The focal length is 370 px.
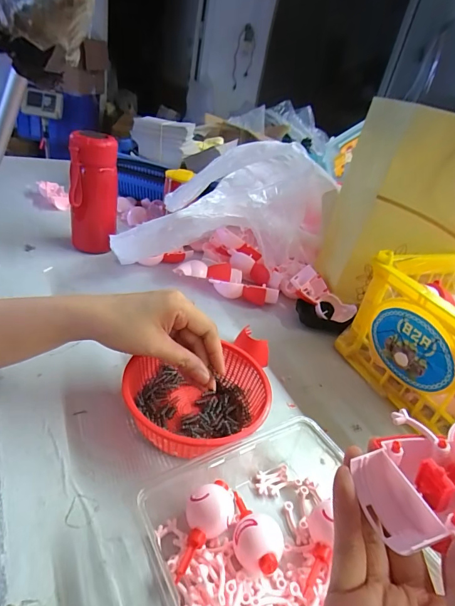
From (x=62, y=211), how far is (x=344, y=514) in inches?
28.77

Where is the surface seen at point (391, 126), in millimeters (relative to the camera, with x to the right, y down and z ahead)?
(199, -215, 445)

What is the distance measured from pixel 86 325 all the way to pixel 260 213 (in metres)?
0.284

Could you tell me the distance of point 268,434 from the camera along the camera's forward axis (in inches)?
12.20

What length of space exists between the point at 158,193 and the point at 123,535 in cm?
69.3

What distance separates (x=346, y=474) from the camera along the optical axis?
185mm

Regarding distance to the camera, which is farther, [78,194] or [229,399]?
[78,194]

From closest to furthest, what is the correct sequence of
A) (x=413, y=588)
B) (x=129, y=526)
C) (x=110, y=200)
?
(x=413, y=588)
(x=129, y=526)
(x=110, y=200)

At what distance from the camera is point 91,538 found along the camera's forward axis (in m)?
0.259

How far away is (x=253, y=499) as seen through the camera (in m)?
0.306

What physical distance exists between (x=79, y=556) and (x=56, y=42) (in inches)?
17.83

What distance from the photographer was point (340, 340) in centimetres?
49.8

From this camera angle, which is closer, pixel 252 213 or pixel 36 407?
pixel 36 407

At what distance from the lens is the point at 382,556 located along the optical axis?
18.0cm

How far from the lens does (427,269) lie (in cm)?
47.8

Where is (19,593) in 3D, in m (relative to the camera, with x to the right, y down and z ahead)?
(-0.129, 0.180, 0.227)

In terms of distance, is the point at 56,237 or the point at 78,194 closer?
the point at 78,194

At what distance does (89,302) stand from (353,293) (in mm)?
385

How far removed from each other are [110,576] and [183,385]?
7.05 inches

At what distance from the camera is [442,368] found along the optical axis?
0.375 m

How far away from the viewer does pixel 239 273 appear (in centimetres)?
58.1

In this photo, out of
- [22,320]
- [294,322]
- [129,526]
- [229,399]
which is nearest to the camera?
[129,526]

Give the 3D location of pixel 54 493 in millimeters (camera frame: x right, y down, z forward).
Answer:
(-132, 146, 281)
